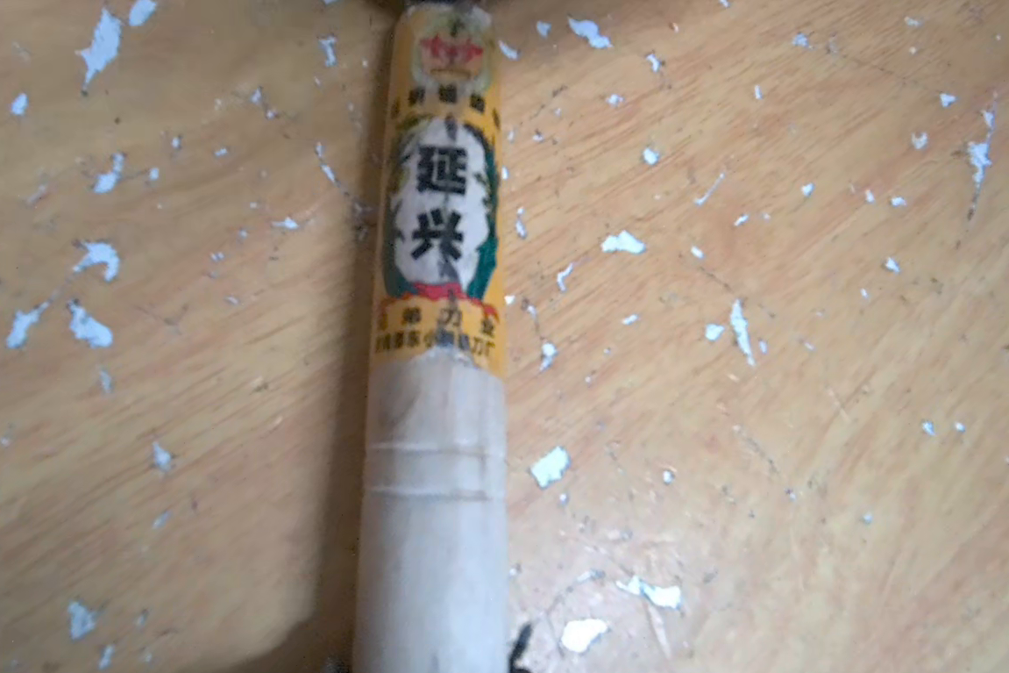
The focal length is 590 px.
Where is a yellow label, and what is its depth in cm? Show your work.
Position in the image: (440, 193)
Opposite edges: (438, 346), (448, 6)
Span in pixels = √((448 − 438)² + (346 − 6)²) = 340 px
Actual span ≈ 6.3 cm
Distance = focal length × actual span ÷ span in pixels = 590 × 6.3 ÷ 340 = 10.9 cm
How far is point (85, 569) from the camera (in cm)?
9.3
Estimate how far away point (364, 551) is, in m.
0.092
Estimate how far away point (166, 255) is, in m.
0.106
